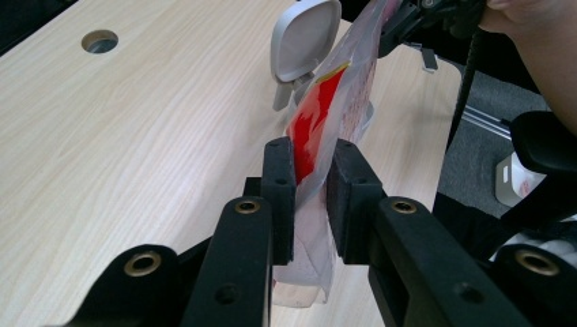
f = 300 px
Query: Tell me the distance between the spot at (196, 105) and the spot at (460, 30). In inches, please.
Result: around 12.2 inches
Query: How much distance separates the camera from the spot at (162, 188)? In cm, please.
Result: around 33.6 centimeters
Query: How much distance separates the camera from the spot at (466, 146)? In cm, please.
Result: around 116.8 centimeters
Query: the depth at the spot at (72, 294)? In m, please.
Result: around 0.279 meters
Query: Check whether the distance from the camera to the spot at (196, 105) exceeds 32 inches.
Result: no
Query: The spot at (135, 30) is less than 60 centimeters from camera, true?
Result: yes
